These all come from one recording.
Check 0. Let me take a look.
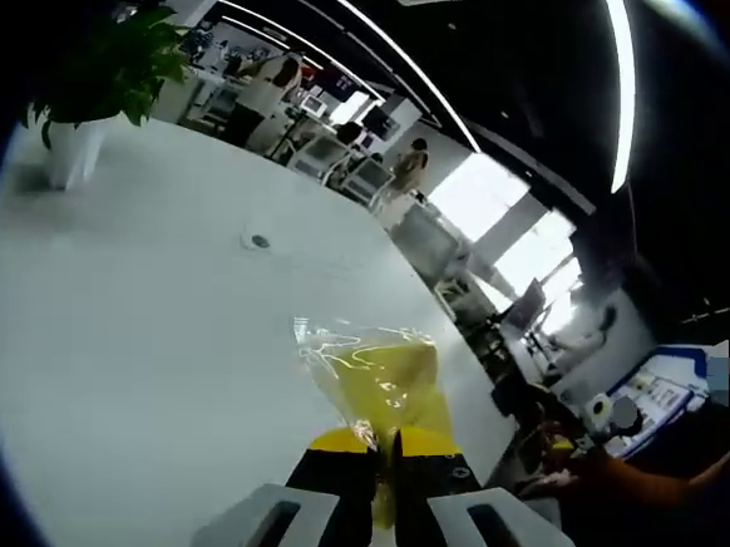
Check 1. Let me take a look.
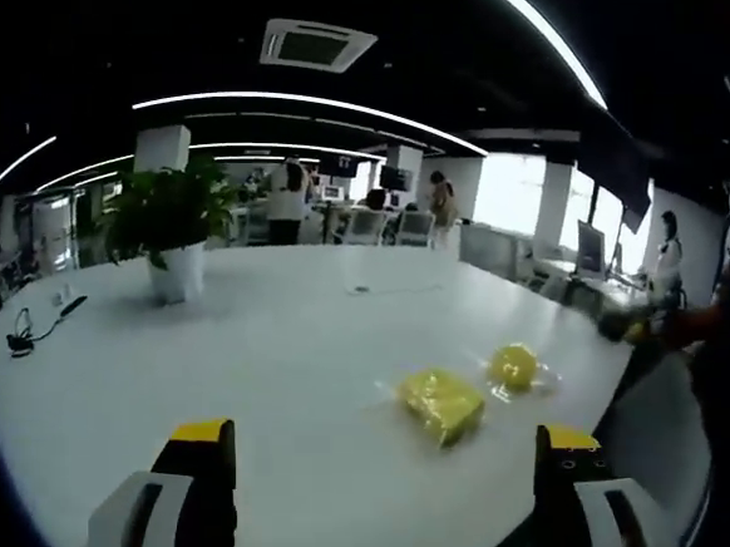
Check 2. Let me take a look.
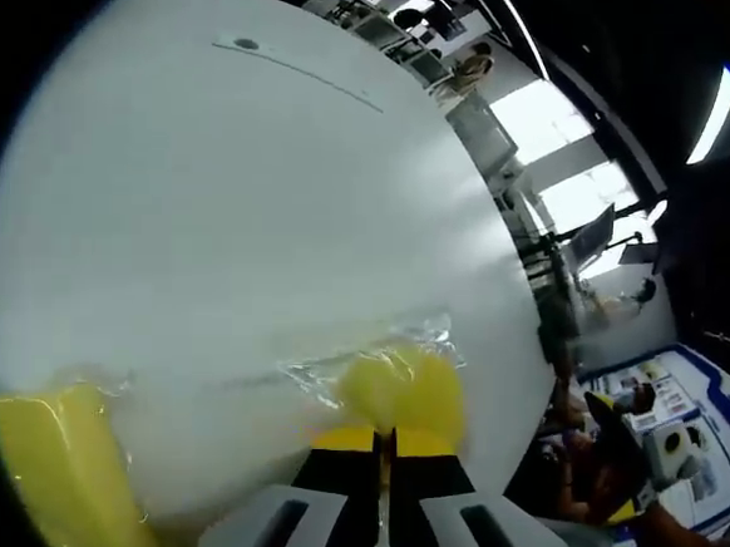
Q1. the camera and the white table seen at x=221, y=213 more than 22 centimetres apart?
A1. No.

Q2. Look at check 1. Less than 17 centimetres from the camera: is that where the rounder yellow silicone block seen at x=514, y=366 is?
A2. No.

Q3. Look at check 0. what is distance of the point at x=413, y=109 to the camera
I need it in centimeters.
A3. 513.7

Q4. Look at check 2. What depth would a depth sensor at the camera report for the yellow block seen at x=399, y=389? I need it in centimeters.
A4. 10.9

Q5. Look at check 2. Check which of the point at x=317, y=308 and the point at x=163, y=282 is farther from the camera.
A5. point at x=317, y=308

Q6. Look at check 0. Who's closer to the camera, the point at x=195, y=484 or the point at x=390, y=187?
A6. point at x=195, y=484

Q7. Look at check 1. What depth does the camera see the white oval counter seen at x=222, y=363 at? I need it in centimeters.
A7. 33.0

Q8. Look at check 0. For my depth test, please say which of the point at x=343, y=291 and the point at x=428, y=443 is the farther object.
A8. point at x=343, y=291

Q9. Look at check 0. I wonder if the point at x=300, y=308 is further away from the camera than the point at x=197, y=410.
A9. Yes.

